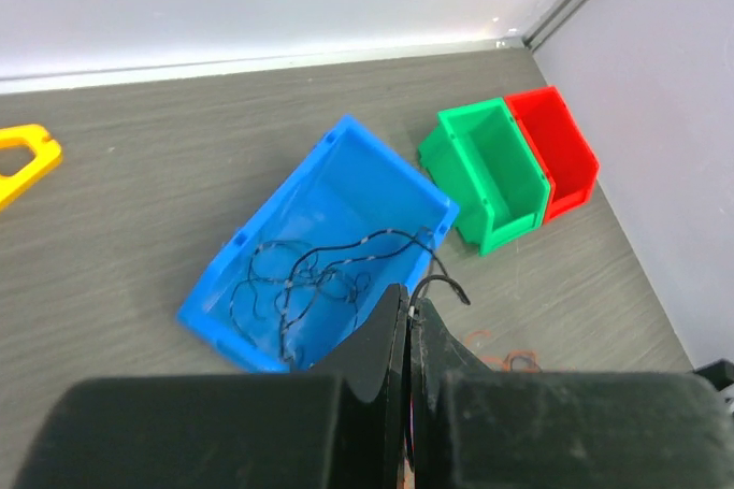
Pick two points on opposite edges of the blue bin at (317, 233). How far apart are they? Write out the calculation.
Actual span ~ 24.9 cm
Edge pixels: (232, 361), (411, 166)
Span in the image = sqrt((411 - 232)**2 + (361 - 166)**2) = 265 px
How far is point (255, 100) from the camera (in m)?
0.54
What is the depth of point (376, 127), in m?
0.61
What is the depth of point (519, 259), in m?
0.66
